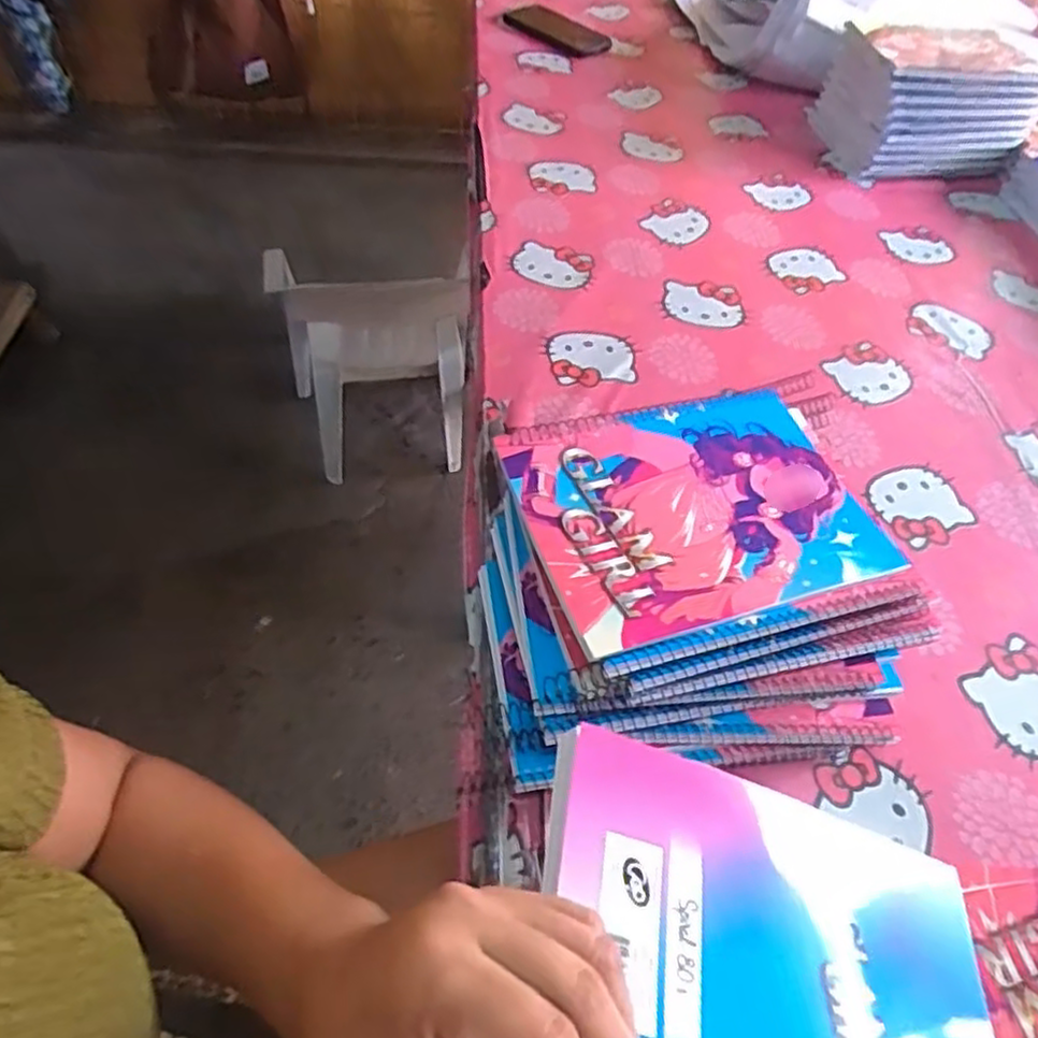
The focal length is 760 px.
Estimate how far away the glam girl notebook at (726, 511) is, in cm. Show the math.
Edge pixels: (546, 572), (821, 453)
Physical size ~ 17.3 cm
Size in the image = sqrt((821 - 546)**2 + (572 - 453)**2) = 300 px
Depth = focal length * physical size / size in the image = 760 * 17.3 / 300 = 43.8 cm
